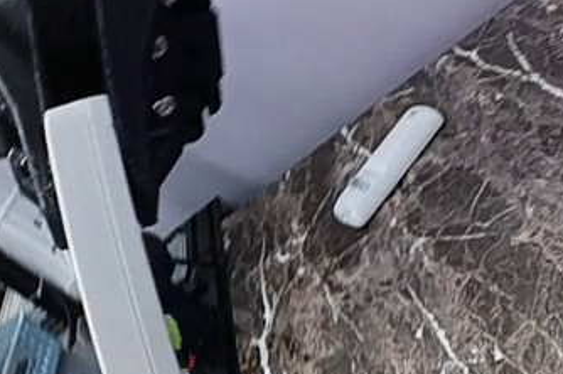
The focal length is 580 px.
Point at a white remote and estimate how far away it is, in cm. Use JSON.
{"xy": [420, 125], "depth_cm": 55.7}
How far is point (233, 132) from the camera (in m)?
0.70
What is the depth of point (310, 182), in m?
0.64
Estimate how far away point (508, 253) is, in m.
0.42
